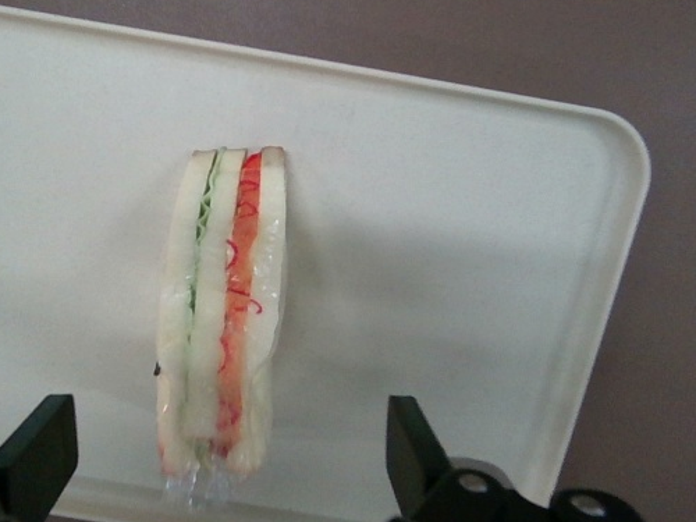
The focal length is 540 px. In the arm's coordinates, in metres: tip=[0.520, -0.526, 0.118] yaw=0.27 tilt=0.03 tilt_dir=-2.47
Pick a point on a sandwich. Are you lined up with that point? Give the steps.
Sandwich: at (222, 325)
Going straight down, the gripper lands at: (249, 336)
Offset right in the image ≈ -0.011 m
Offset up in the image ≈ 0.005 m
Image right, in the arm's axes = (cos(yaw), sin(yaw)) = (cos(0.27), sin(0.27)) = (0.964, 0.267)
Image up, in the arm's axes = (-sin(yaw), cos(yaw)) = (-0.267, 0.964)
Move = offset right × image right + offset up × image up = -0.011 × (0.964, 0.267) + 0.005 × (-0.267, 0.964) = (-0.012, 0.002) m
Goal = tip + move = (0.520, -0.526) + (-0.012, 0.002) = (0.508, -0.524) m
Distance to move = √((-0.012)² + 0.002²) = 0.012 m
Lined up (within 0.02 m)? 0.012 < 0.02, so yes
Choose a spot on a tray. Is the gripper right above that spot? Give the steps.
Tray: at (454, 210)
Going straight down, the gripper lands at: (249, 336)
Offset right in the image ≈ 0.098 m
Offset up in the image ≈ 0.042 m
Image right, in the arm's axes = (cos(yaw), sin(yaw)) = (cos(0.27), sin(0.27)) = (0.964, 0.267)
Image up, in the arm's axes = (-sin(yaw), cos(yaw)) = (-0.267, 0.964)
Move = offset right × image right + offset up × image up = 0.098 × (0.964, 0.267) + 0.042 × (-0.267, 0.964) = (0.083, 0.067) m
Goal = tip + move = (0.520, -0.526) + (0.083, 0.067) = (0.603, -0.459) m
Distance to move = √(0.083² + 0.067²) = 0.107 m
Lined up (within 0.02 m)? 0.107 ≥ 0.02, so no
